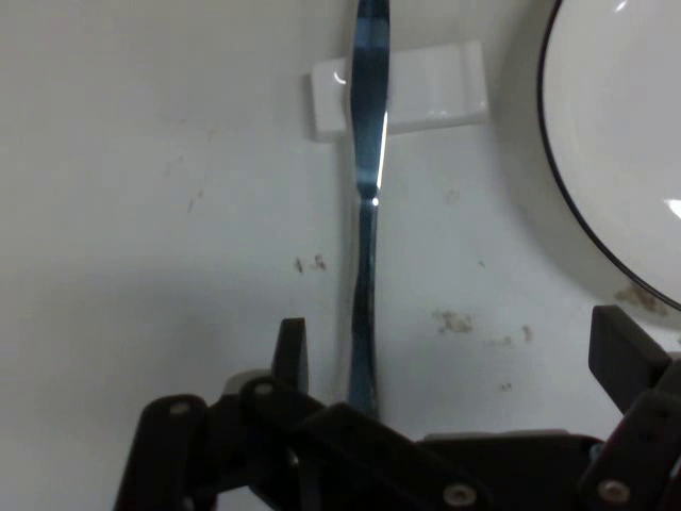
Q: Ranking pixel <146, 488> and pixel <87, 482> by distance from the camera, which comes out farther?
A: Pixel <87, 482>.
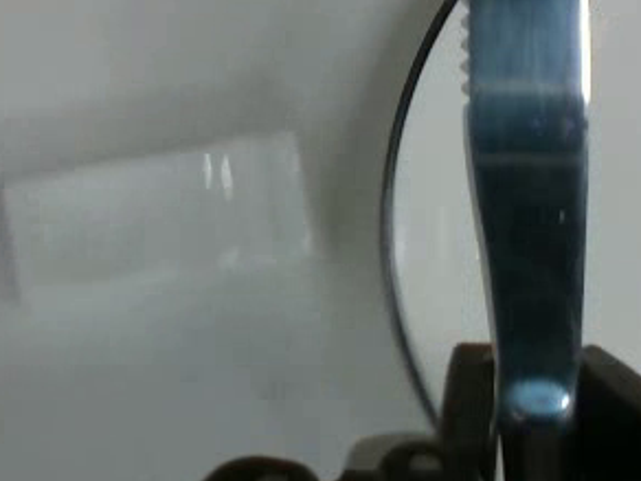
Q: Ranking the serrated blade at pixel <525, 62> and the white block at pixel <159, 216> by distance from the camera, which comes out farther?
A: The white block.
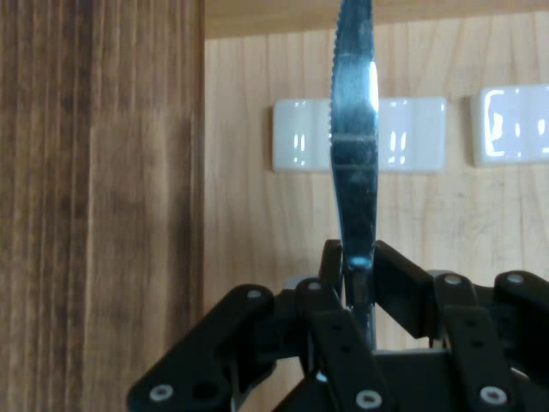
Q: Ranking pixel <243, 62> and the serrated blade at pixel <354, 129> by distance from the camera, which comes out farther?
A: Pixel <243, 62>.
